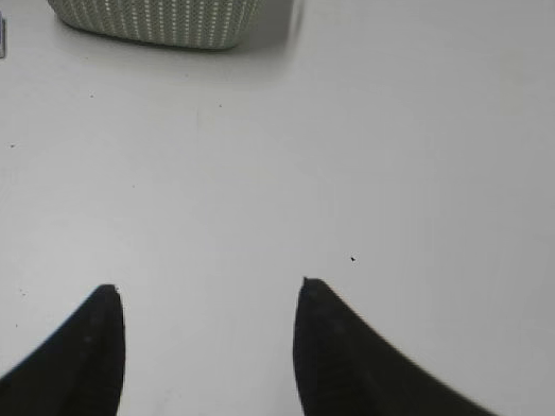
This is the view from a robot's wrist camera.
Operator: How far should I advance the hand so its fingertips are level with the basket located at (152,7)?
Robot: 13.4 inches
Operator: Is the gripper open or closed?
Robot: It is open.
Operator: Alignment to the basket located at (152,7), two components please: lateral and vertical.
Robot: 1.6 inches left, 2.0 inches up
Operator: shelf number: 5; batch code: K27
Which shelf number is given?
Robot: Shelf 5
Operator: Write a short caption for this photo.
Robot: Two dark gripper fingers reach over a mostly bare, pale surface with a textured grey container at the top edge.
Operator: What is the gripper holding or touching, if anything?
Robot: The gripper doesn't appear to be holding or touching anything.
